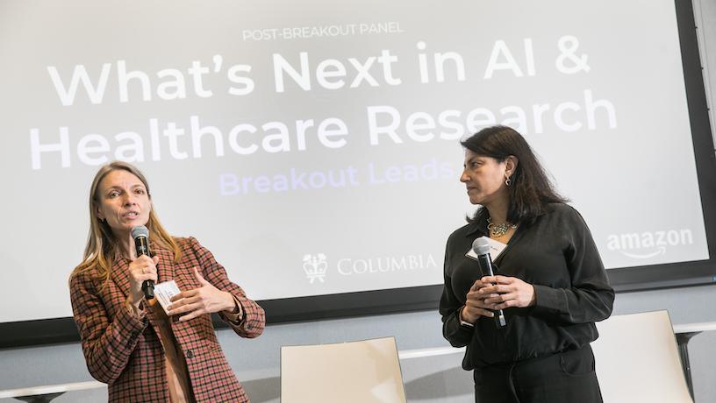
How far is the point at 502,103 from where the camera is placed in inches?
157

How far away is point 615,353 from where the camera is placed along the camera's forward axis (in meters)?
3.34

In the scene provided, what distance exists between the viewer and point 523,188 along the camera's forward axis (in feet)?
7.39

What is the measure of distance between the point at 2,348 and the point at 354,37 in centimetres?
261

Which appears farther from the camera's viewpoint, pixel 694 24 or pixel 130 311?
pixel 694 24

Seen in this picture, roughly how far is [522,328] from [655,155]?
2.38m

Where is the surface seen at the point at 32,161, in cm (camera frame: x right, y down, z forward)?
(-180, -22, 376)

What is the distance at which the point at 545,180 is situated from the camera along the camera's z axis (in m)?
2.29

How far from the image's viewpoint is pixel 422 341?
389cm

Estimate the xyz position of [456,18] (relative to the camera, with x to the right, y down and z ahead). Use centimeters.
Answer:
(59, -109, 405)

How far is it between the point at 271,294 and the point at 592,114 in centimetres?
213

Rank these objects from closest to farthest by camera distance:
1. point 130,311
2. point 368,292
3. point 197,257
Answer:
point 130,311
point 197,257
point 368,292

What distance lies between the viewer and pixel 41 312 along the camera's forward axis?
3.69m

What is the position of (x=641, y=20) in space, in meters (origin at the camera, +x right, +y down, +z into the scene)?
(1.70, -1.09, 4.09)

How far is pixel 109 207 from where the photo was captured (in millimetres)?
2184

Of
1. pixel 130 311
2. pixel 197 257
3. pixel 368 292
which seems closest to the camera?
pixel 130 311

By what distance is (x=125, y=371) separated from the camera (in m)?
2.02

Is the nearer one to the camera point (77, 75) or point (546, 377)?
point (546, 377)

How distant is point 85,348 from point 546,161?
2809mm

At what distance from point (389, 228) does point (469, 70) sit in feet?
3.43

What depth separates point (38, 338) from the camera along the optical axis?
3.67 metres

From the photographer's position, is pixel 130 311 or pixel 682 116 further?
pixel 682 116

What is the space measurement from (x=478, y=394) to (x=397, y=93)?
2.16 m
